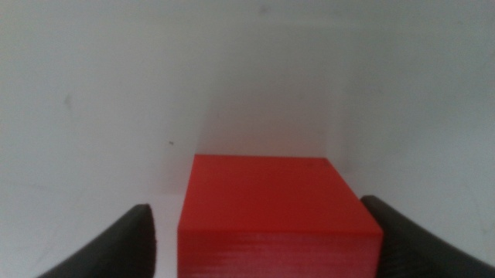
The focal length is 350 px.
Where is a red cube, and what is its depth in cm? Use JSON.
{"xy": [277, 222], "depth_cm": 9.8}
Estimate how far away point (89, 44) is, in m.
0.129
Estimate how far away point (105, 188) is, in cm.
14.3
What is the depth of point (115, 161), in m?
0.141
